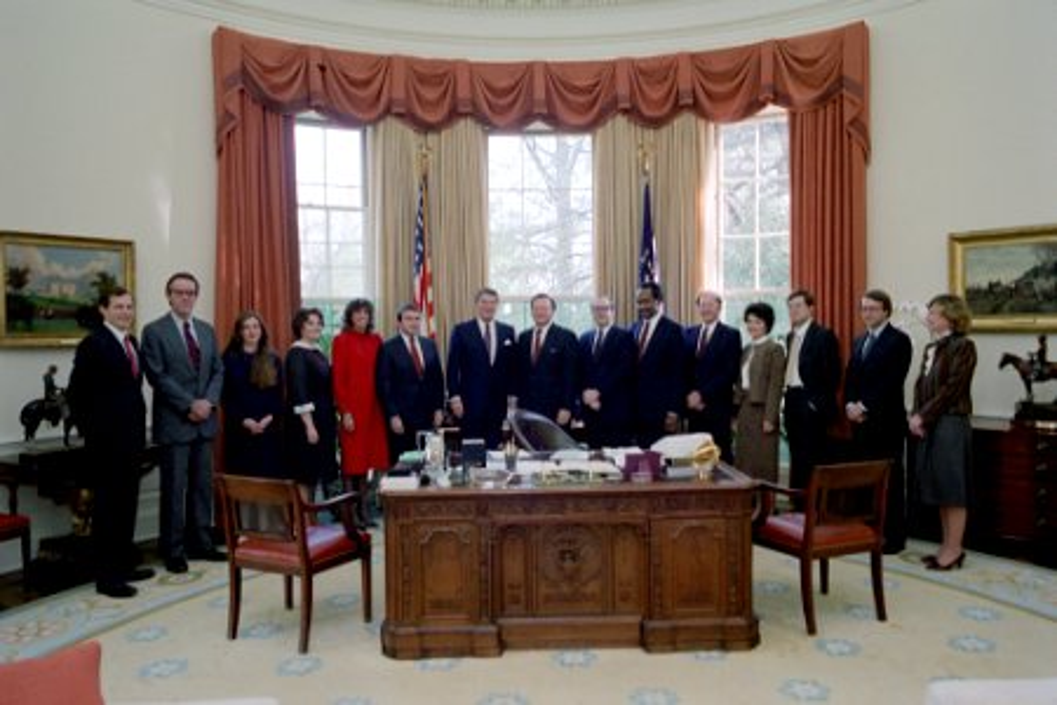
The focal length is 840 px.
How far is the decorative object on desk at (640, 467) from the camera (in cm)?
402.3
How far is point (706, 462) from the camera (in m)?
4.078
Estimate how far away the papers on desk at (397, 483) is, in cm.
392.2
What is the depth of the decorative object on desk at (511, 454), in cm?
456.8
